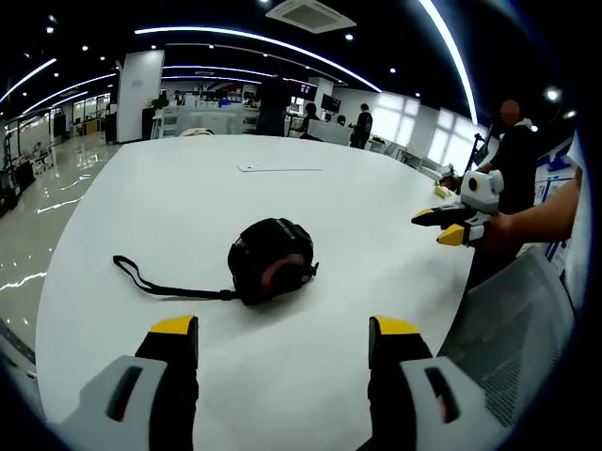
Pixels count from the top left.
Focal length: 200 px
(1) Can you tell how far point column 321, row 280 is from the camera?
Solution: It's 24.9 centimeters away.
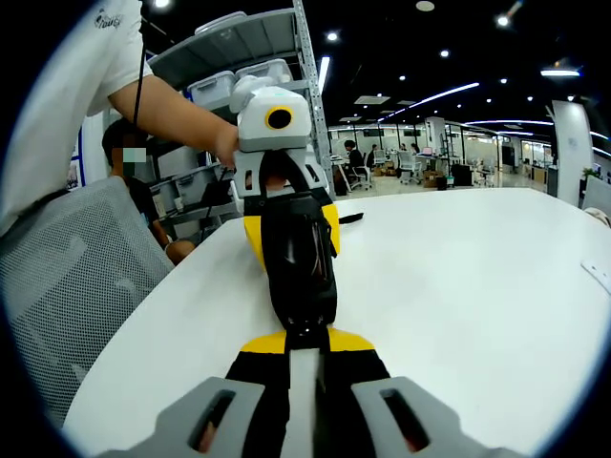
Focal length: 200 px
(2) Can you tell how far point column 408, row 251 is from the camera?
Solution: It's 20.8 centimeters away.
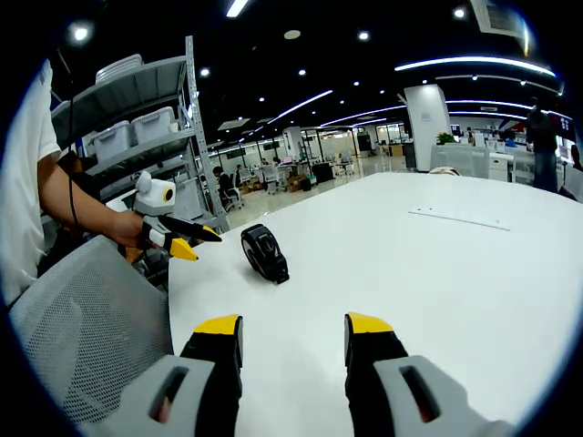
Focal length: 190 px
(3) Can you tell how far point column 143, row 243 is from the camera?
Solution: It's 30.0 centimeters away.
